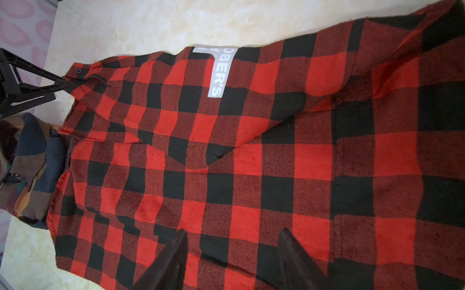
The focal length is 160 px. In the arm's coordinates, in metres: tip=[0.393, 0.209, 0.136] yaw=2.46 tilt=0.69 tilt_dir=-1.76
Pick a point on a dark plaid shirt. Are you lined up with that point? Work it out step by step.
Dark plaid shirt: pixel (325, 148)
Spot straight below the gripper: (263, 201)
Offset right in the picture ≈ 0.071 m
Offset up in the picture ≈ 0.059 m
Picture right, in the arm's axes = (cos(yaw), sin(yaw)) = (cos(2.46), sin(2.46)) = (-0.777, 0.630)
Picture up, in the arm's axes = (-sin(yaw), cos(yaw)) = (-0.630, -0.777)
Move = offset right * picture right + offset up * picture up = 0.071 * (-0.777, 0.630) + 0.059 * (-0.630, -0.777) = (-0.092, -0.001) m
New position = tip + move = (0.393, 0.209) + (-0.092, -0.001) = (0.301, 0.208) m
Distance to move = sqrt((-0.092)^2 + (-0.001)^2) = 0.092 m
Lined up (within 0.02 m)? 0.092 >= 0.02, so no
